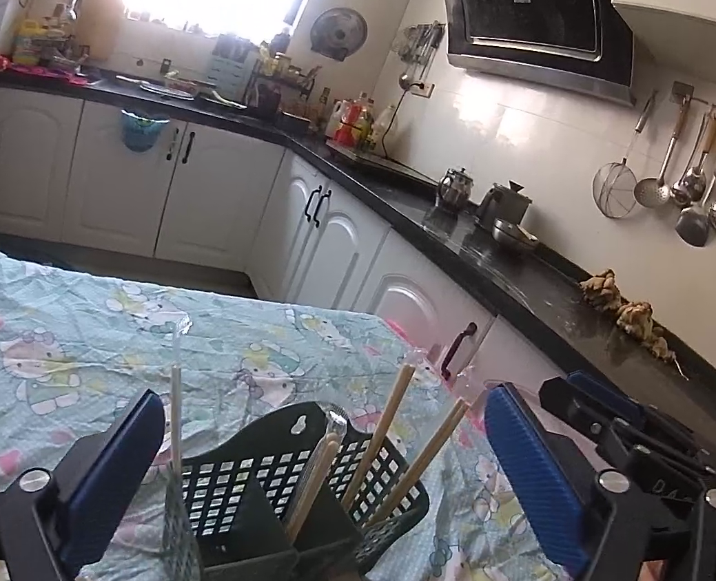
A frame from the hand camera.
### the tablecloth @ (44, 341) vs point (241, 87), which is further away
Point (241, 87).

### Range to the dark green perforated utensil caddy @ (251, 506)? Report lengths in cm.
Approx. 26 cm.

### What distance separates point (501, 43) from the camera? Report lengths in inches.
Approx. 52 in.

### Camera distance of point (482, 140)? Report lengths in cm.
Approx. 152 cm.

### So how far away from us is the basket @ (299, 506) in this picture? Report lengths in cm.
Approx. 22 cm.

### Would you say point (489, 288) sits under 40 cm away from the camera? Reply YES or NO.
NO.

